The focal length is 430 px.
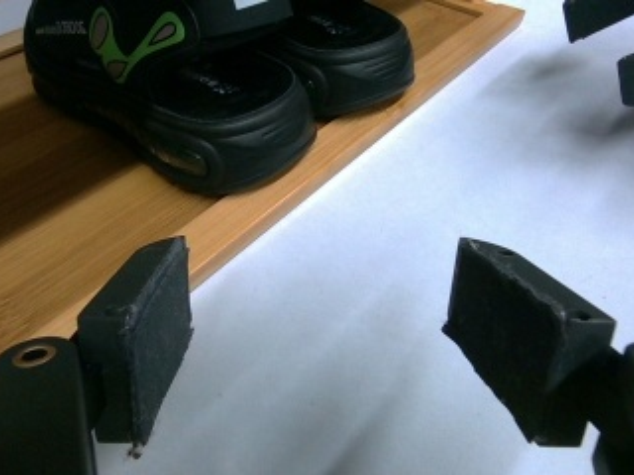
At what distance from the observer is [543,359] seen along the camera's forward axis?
0.07 meters

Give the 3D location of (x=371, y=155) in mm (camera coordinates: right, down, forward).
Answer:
(26, -41, 215)

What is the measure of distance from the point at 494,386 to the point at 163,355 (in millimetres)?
66

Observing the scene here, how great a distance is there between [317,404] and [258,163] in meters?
0.09

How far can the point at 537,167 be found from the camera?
218 millimetres

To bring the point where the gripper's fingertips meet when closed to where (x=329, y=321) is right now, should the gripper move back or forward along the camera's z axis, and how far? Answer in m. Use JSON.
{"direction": "forward", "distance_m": 0.042}

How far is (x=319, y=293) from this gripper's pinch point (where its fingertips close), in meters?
0.05

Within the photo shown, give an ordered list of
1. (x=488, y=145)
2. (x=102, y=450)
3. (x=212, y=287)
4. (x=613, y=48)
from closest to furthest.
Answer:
(x=102, y=450)
(x=212, y=287)
(x=488, y=145)
(x=613, y=48)

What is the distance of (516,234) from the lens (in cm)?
18.9

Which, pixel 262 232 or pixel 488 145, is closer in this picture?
pixel 262 232

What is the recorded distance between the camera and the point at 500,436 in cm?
13.6

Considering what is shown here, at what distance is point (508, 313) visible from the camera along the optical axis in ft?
0.27

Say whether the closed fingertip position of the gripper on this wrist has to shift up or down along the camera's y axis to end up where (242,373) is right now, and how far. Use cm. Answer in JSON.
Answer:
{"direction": "down", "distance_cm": 3.8}

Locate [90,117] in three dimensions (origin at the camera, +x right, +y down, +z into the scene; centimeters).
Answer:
(-11.1, -5.9, 20.2)

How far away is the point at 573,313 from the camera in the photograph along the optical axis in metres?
0.07

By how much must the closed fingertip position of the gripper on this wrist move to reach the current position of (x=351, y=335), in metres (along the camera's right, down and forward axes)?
(0.011, 0.027, 0.040)

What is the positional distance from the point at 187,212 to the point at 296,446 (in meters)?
0.10

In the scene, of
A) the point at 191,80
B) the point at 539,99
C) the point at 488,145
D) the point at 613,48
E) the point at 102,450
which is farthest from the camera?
the point at 613,48

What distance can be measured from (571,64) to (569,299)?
268 millimetres

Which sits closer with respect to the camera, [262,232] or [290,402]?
[290,402]

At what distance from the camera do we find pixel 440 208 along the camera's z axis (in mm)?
196

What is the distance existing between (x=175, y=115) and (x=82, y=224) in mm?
59

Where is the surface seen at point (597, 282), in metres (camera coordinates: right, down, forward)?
(0.109, 0.017, 0.176)

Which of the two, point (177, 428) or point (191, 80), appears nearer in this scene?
point (177, 428)

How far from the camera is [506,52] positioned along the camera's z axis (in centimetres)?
29.0

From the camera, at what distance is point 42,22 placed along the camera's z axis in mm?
196
